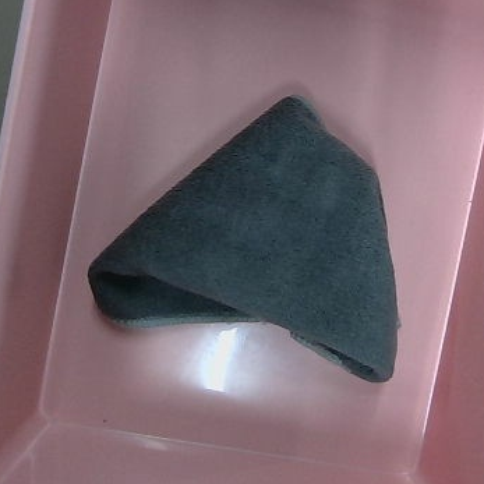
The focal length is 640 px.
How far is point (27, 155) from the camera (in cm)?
28.1
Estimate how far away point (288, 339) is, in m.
0.377
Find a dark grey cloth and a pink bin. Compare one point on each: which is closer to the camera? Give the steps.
Dark grey cloth: pixel (268, 233), depth ≈ 34.1 cm
Pink bin: pixel (3, 222), depth ≈ 26.8 cm
Depths: 26.8 < 34.1
Answer: pink bin
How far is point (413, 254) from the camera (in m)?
0.381
